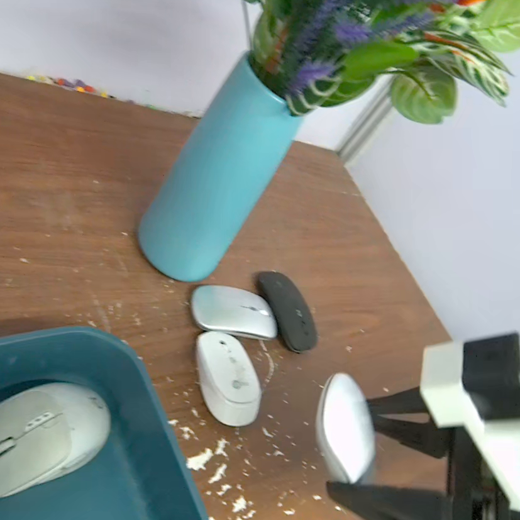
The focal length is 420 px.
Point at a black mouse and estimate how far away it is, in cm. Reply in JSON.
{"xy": [287, 311], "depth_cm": 51.4}
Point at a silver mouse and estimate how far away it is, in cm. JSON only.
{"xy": [234, 313], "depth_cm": 47.1}
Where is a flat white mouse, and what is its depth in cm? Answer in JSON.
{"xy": [227, 379], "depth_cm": 40.9}
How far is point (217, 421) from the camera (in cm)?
41.3
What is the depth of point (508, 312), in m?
0.703
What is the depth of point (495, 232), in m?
0.708
